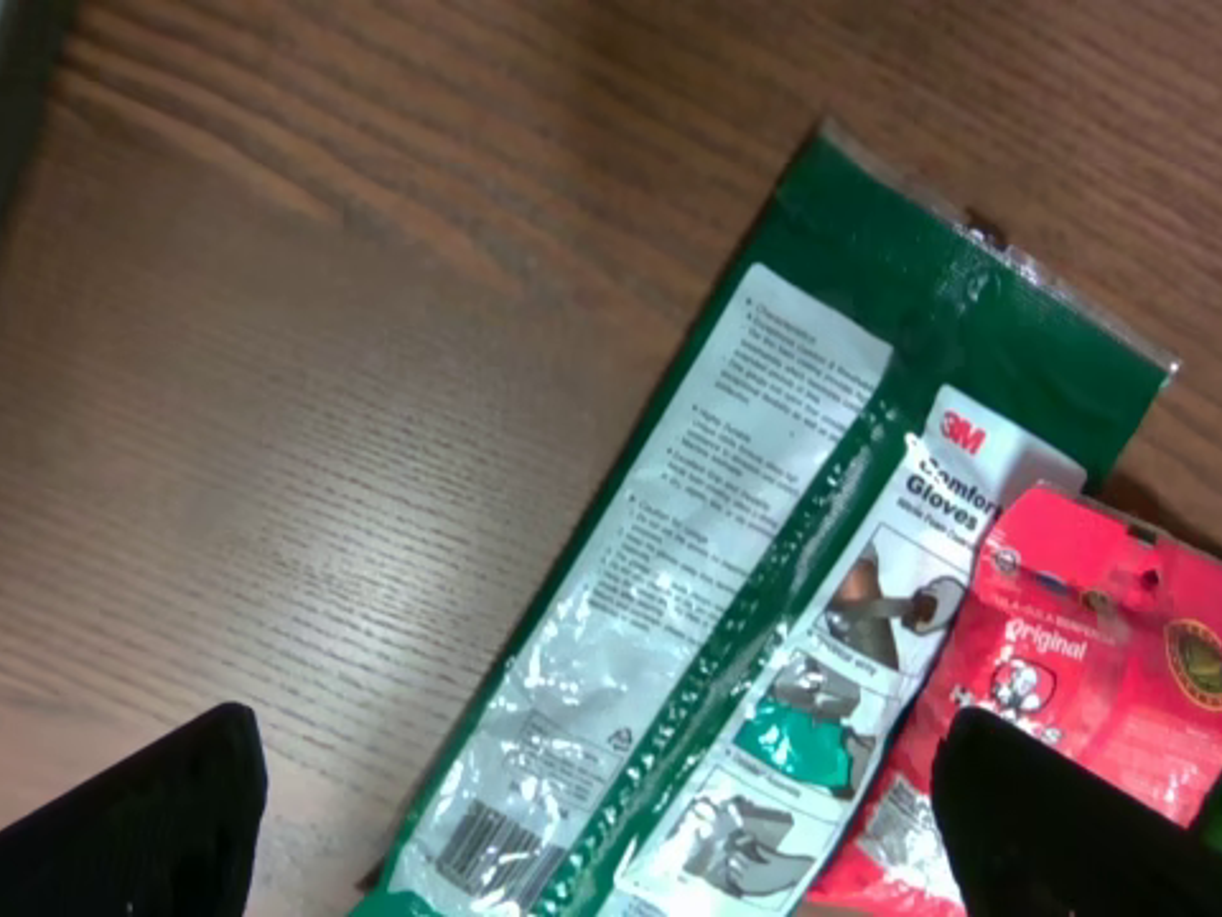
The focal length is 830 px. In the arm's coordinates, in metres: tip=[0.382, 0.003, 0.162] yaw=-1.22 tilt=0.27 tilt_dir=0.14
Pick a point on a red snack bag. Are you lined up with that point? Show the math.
Red snack bag: pixel (1123, 645)
Going straight down, the gripper lands at: (560, 463)
Offset right in the image ≈ 0.171 m
Offset up in the image ≈ -0.051 m
Image right, in the arm's axes = (cos(yaw), sin(yaw)) = (cos(-1.22), sin(-1.22)) = (0.344, -0.939)
Image up, in the arm's axes = (-sin(yaw), cos(yaw)) = (0.939, 0.344)
Move = offset right × image right + offset up × image up = 0.171 × (0.344, -0.939) + (-0.051) × (0.939, 0.344) = (0.011, -0.178) m
New position = tip + move = (0.382, 0.003) + (0.011, -0.178) = (0.393, -0.175) m
Length of the move = √(0.011² + (-0.178)²) = 0.178 m
Lined up (within 0.02 m)? 0.178 ≥ 0.02, so no
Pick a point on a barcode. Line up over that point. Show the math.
Barcode: pixel (495, 862)
Going straight down, the gripper lands at: (560, 463)
Offset right in the image ≈ -0.022 m
Offset up in the image ≈ -0.137 m
Image right, in the arm's axes = (cos(yaw), sin(yaw)) = (cos(-1.22), sin(-1.22)) = (0.344, -0.939)
Image up, in the arm's axes = (-sin(yaw), cos(yaw)) = (0.939, 0.344)
Move = offset right × image right + offset up × image up = -0.022 × (0.344, -0.939) + (-0.137) × (0.939, 0.344) = (-0.136, -0.026) m
New position = tip + move = (0.382, 0.003) + (-0.136, -0.026) = (0.246, -0.023) m
Length of the move = √((-0.136)² + (-0.026)²) = 0.138 m
Already lined up (within 0.02 m)? 0.138 ≥ 0.02, so no
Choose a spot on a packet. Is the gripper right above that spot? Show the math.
Packet: pixel (897, 383)
Going straight down, the gripper lands at: (560, 463)
Offset right in the image ≈ 0.102 m
Offset up in the image ≈ 0.026 m
Image right, in the arm's axes = (cos(yaw), sin(yaw)) = (cos(-1.22), sin(-1.22)) = (0.344, -0.939)
Image up, in the arm's axes = (-sin(yaw), cos(yaw)) = (0.939, 0.344)
Move = offset right × image right + offset up × image up = 0.102 × (0.344, -0.939) + 0.026 × (0.939, 0.344) = (0.060, -0.087) m
New position = tip + move = (0.382, 0.003) + (0.060, -0.087) = (0.442, -0.084) m
Length of the move = √(0.060² + (-0.087)²) = 0.106 m
Lined up (within 0.02 m)? 0.106 ≥ 0.02, so no
